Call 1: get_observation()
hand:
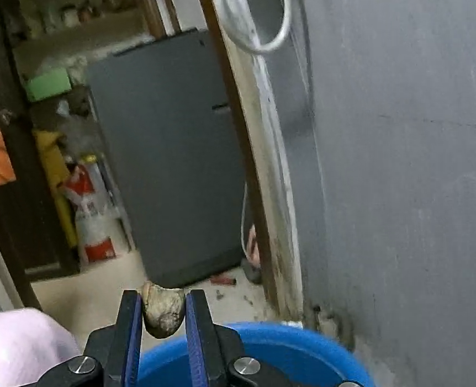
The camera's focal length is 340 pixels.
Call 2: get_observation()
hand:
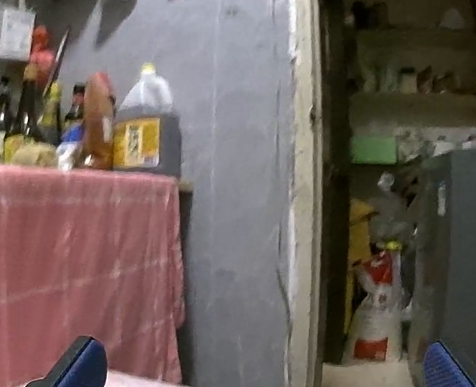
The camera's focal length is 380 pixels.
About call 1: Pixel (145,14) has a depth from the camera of 172.2 cm.
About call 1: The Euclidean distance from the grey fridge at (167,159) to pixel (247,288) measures 51.4 cm.
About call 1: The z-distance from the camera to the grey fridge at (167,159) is 107.5 cm.
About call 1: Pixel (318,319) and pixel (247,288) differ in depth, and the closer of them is pixel (318,319).
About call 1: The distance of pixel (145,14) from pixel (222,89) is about 102.2 cm.
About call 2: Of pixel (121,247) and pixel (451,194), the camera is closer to pixel (121,247).
